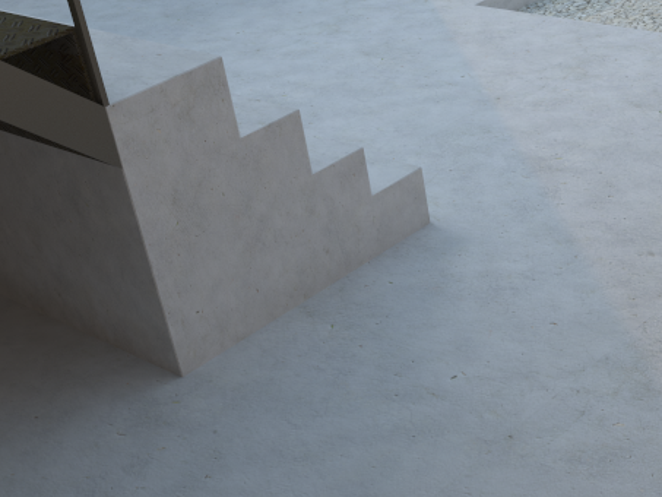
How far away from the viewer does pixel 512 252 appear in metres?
3.58

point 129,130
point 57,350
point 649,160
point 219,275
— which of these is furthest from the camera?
point 649,160

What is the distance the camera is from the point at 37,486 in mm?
3011

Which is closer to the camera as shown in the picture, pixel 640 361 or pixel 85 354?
pixel 640 361

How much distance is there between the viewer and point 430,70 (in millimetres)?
4974

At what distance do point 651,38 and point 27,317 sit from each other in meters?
2.58

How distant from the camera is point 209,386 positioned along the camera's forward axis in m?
3.25

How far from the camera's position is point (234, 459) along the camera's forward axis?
2.96m

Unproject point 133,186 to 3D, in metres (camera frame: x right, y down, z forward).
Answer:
(-0.45, -0.14, 3.08)

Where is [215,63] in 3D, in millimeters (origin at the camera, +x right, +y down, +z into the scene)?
(-271, -441, 3163)

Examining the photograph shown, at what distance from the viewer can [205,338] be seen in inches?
131

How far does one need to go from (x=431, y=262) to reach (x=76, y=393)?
39.8 inches

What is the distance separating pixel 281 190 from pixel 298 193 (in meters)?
0.06

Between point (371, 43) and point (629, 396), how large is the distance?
2.81m

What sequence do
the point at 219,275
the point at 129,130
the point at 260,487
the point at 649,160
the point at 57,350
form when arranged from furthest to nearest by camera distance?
1. the point at 649,160
2. the point at 57,350
3. the point at 219,275
4. the point at 129,130
5. the point at 260,487

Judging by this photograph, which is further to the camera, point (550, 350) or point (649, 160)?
point (649, 160)

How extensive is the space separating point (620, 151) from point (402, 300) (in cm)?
104

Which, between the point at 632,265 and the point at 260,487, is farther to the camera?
the point at 632,265

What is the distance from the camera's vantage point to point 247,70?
5317 mm

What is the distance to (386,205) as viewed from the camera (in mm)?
3684

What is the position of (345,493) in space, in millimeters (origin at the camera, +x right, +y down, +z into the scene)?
(32, 525, 2767)

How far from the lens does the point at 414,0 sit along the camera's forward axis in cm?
580

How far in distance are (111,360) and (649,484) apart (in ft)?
4.93
